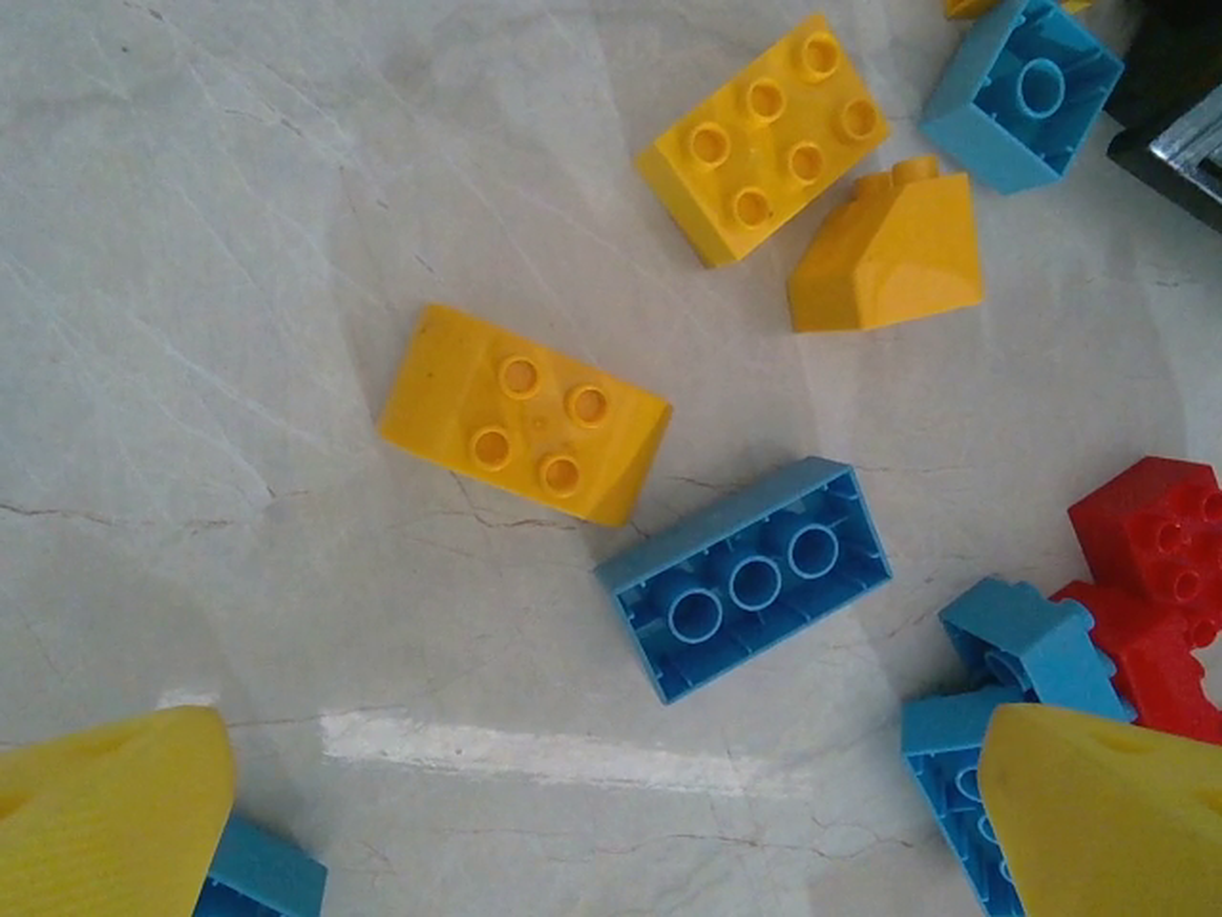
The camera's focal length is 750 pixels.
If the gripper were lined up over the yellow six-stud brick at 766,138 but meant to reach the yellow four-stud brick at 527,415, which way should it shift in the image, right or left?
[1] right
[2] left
2
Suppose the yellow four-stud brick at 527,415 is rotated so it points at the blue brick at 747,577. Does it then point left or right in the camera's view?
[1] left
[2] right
2
